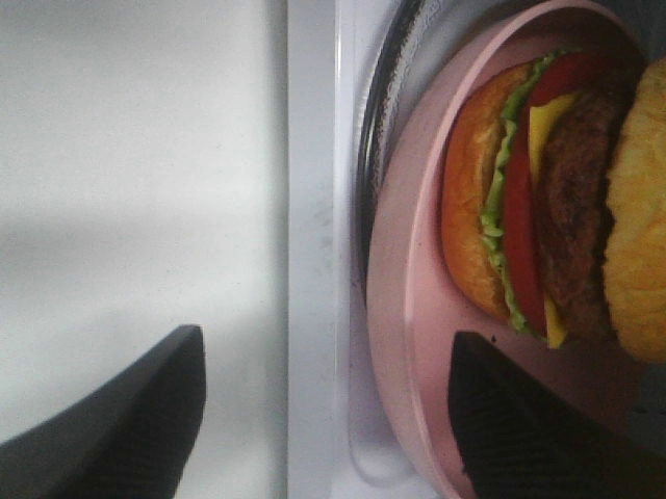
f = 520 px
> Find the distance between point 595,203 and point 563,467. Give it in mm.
approximately 92 mm
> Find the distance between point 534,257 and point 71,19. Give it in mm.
approximately 159 mm
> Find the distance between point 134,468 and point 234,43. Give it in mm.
approximately 157 mm
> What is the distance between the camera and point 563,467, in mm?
approximately 72 mm
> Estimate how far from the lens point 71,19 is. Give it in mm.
approximately 160 mm
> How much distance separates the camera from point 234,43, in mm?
approximately 193 mm
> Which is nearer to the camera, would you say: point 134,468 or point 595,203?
point 134,468
